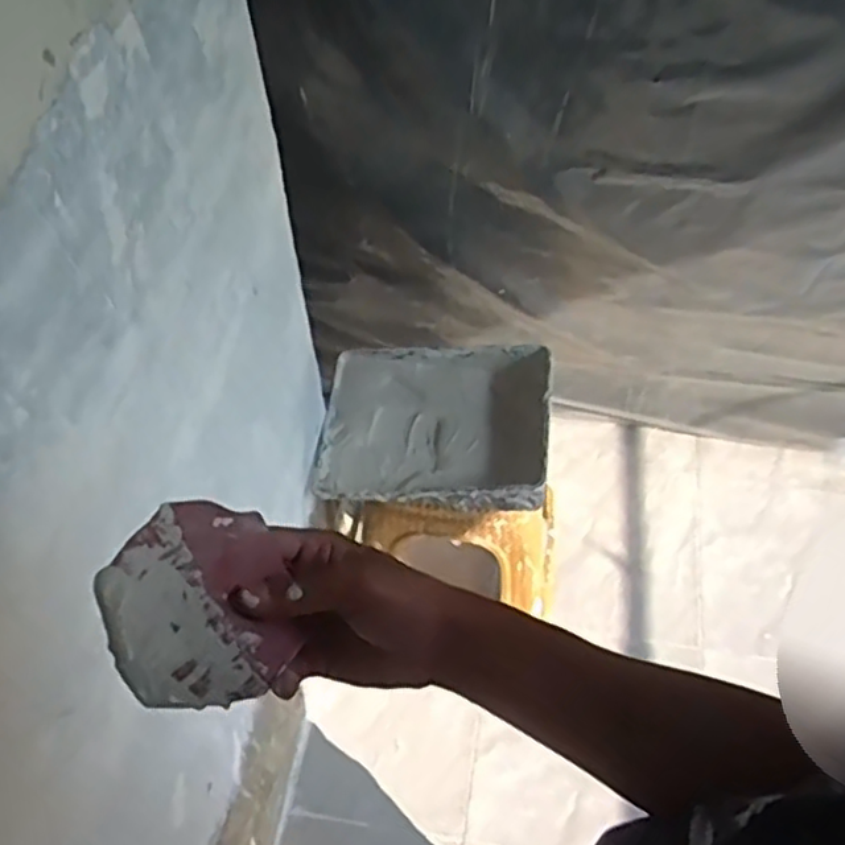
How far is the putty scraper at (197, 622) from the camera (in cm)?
40.4
